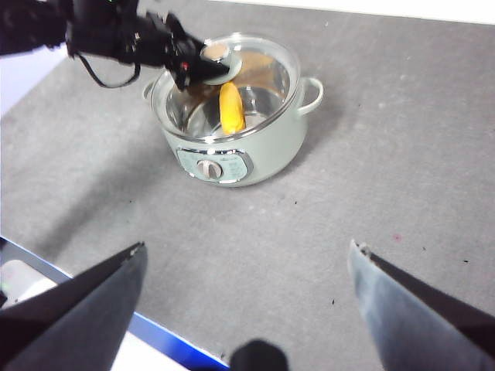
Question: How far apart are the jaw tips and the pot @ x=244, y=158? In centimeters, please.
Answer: 39.1

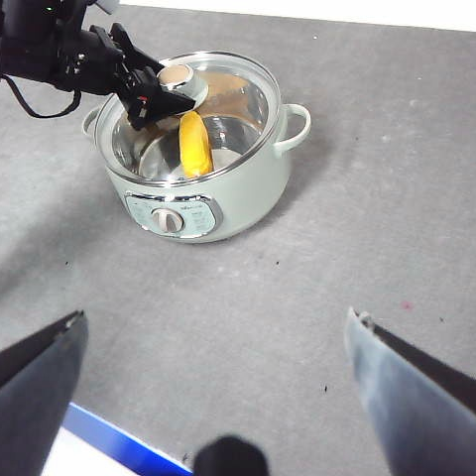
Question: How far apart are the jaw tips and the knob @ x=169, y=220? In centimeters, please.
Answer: 41.2

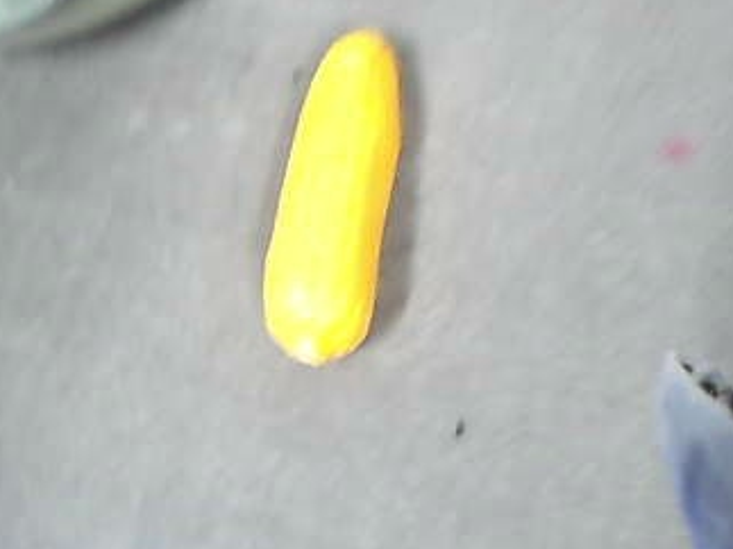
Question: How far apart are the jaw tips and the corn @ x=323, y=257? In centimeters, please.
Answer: 24.3

